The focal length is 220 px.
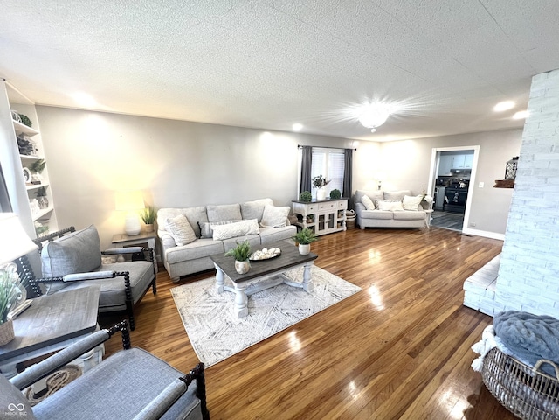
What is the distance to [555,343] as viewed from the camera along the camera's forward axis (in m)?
1.28

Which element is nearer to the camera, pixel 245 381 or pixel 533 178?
pixel 245 381

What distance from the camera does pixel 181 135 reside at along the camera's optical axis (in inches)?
142

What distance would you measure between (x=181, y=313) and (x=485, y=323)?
312cm

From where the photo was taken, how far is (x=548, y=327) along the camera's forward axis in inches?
54.8

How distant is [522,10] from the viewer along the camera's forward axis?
1.10m

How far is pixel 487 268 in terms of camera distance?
8.76ft

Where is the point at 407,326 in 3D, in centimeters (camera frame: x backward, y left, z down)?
(-211, -125, 114)

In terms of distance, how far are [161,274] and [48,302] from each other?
169 cm

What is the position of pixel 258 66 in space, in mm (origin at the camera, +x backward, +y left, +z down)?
(-1704, 169, -1132)

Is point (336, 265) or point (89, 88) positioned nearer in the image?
point (89, 88)

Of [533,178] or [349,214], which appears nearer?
[533,178]

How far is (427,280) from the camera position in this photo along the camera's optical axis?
2.98 m

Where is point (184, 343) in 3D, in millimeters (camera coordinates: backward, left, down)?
(-1929, 845, 1187)

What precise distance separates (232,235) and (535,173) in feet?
11.2

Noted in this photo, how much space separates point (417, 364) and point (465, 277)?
204 cm

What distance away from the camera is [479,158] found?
4.81 m

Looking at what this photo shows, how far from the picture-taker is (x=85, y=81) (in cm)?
198

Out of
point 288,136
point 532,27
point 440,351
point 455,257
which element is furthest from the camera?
point 288,136

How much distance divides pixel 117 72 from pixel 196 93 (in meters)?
0.69

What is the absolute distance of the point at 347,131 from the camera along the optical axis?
468cm

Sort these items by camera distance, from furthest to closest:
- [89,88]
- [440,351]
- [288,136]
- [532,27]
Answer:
[288,136] → [89,88] → [440,351] → [532,27]

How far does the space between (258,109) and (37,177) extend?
2793 mm
